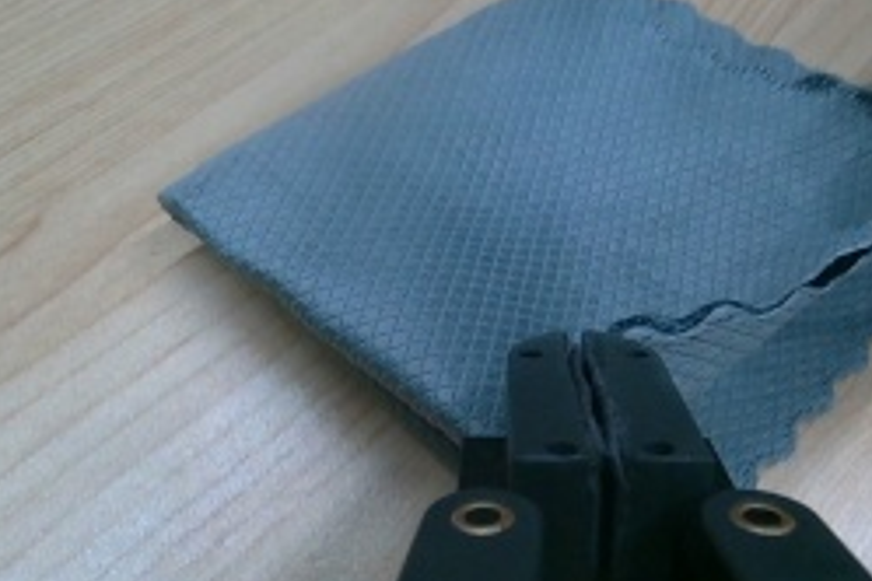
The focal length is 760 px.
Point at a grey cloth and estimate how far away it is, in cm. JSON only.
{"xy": [590, 169], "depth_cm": 17.0}
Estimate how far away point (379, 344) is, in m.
0.125
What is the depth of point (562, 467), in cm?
8.0
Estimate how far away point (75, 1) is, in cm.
18.6
